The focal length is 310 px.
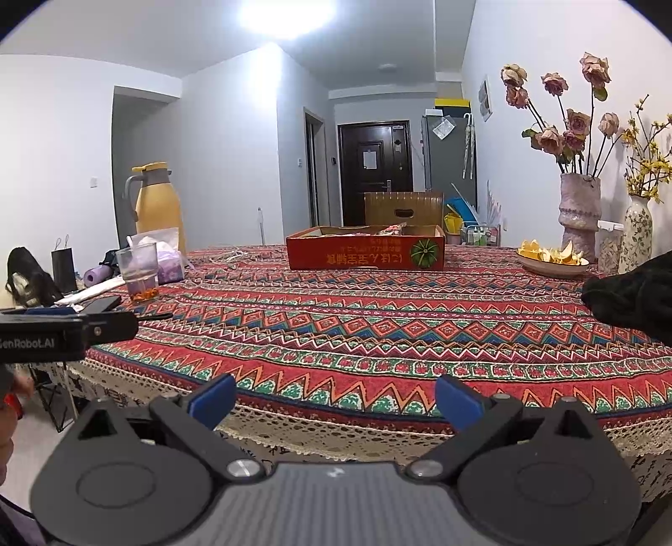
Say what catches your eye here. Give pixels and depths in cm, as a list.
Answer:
- patterned table (357, 328): 36.1 cm
- shallow orange cardboard box (366, 253): 61.2 cm

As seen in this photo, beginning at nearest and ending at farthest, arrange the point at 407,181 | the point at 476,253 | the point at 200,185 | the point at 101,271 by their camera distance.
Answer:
the point at 476,253, the point at 101,271, the point at 200,185, the point at 407,181

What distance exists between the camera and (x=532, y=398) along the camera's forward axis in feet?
0.67

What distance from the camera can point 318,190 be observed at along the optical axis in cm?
417.0

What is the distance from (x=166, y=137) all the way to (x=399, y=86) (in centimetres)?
337.8

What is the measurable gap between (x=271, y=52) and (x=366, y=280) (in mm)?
3320

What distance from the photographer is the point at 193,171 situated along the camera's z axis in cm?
310.6

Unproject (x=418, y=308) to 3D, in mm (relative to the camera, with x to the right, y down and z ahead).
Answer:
(107, 7, 405)

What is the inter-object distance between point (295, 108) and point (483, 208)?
2.35 metres

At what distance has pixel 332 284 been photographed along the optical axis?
54.1cm

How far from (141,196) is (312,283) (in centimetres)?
55.8

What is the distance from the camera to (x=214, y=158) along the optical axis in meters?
2.99

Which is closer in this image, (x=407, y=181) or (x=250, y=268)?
(x=250, y=268)

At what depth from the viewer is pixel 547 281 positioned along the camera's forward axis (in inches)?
19.25

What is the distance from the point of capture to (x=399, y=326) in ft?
1.17

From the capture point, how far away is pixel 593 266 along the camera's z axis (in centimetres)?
58.9

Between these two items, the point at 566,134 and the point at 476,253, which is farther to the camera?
the point at 476,253

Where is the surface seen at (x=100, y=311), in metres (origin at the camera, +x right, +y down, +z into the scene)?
(-0.429, 0.015, 0.445)
